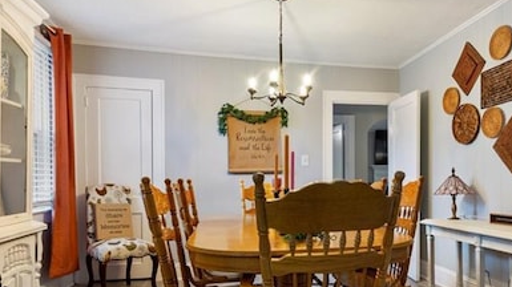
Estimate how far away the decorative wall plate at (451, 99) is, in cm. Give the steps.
Endpoints: (451, 86), (451, 114)
True span ~ 26.3 cm
Span in pixels = 114 - 86 = 28 px
Focal length ~ 390 px
Depth = focal length * true span / span in pixels = 390 * 26.3 / 28 = 366.3 cm
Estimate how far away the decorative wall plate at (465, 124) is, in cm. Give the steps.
Endpoints: (466, 103), (466, 145)
True span ~ 37.0 cm
Span in pixels = 145 - 103 = 42 px
Depth = focal length * true span / span in pixels = 390 * 37.0 / 42 = 343.6 cm
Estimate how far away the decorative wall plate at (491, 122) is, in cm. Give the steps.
Endpoints: (493, 107), (493, 139)
True span ~ 25.4 cm
Span in pixels = 139 - 107 = 32 px
Depth = focal length * true span / span in pixels = 390 * 25.4 / 32 = 309.6 cm
